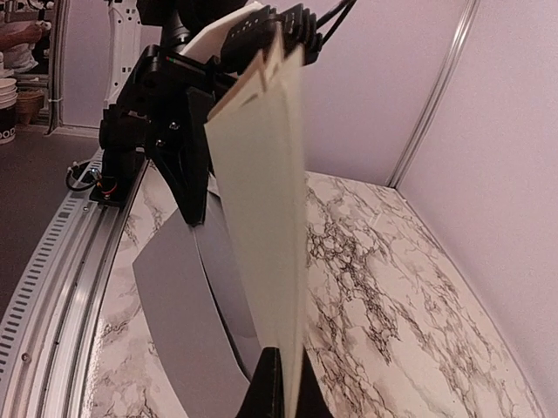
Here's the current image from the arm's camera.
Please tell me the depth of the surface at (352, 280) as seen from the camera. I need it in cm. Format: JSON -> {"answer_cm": 49.2}
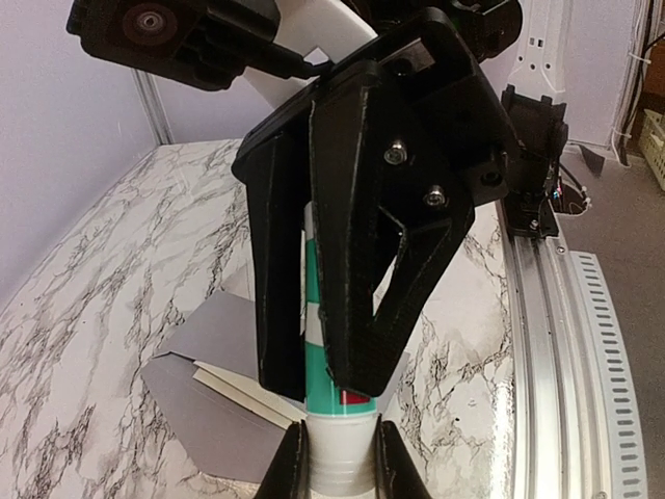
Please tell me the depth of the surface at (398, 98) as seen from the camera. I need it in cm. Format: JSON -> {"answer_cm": 9.5}
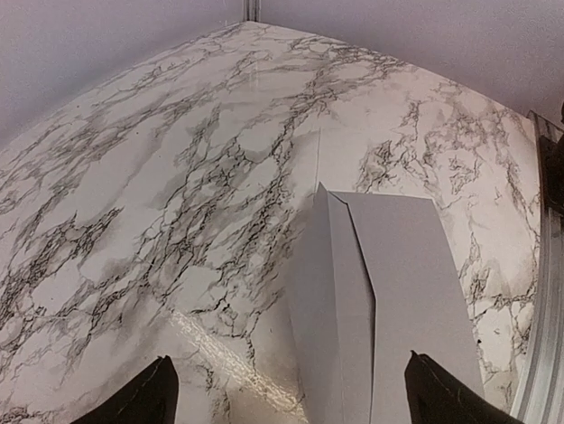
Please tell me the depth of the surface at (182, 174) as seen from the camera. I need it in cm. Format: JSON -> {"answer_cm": 30.2}
